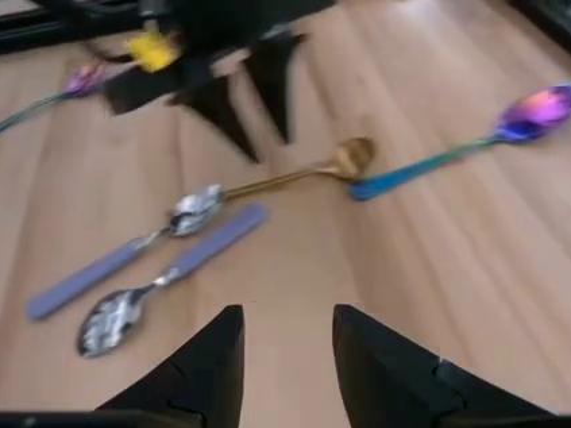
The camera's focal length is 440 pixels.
If you swept your gaze across the photo from one side edge to the other, which edge, right or left, should you start from to reach the shiny silver spoon seen at (x=116, y=312) as early as possible?
left
Taking the top-left corner as the origin, which would have the maximum y pixel coordinate, the shiny silver spoon seen at (x=116, y=312) or the gold spoon seen at (x=351, y=161)?
the shiny silver spoon
Asked to hand over the left-hand one of the two as seen in the picture, which would you give, the iridescent spoon seen at (x=540, y=114) or the gold spoon seen at (x=351, y=161)?
the gold spoon
Which way would a fan aimed from the iridescent spoon seen at (x=540, y=114) at the gold spoon seen at (x=351, y=161) push the air, right or left as seen by the camera?
left
